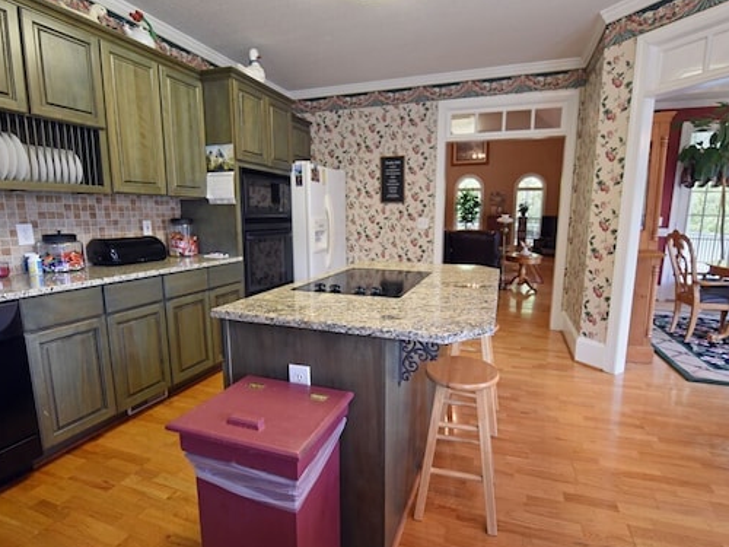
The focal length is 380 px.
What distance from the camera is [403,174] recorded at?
4.29m

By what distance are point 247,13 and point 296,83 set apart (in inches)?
59.1

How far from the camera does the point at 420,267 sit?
8.05 ft

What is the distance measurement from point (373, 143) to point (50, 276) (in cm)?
321

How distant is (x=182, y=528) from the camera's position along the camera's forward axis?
1560mm

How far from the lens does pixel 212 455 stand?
106 cm

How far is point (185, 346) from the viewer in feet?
8.60

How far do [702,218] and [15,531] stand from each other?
23.0ft

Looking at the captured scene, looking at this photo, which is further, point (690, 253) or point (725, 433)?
point (690, 253)

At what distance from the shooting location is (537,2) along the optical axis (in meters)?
2.52

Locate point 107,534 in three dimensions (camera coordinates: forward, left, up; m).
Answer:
(1.54, 1.01, -1.03)

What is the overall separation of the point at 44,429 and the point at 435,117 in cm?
398

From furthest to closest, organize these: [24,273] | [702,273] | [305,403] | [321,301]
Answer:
[702,273]
[24,273]
[321,301]
[305,403]

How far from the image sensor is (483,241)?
19.1 ft

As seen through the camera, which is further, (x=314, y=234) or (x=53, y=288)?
(x=314, y=234)

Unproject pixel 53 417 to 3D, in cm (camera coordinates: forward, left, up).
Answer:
(191, 150, -70)

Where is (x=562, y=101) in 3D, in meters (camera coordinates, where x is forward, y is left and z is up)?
(3.59, -1.92, 1.66)

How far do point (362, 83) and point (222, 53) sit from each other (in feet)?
4.72

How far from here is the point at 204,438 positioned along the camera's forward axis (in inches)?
40.8

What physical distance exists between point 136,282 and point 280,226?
4.75 ft

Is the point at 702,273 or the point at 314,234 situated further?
the point at 702,273

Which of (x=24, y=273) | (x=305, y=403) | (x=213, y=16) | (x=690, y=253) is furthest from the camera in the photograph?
(x=690, y=253)

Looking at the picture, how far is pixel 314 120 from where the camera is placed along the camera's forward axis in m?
4.55
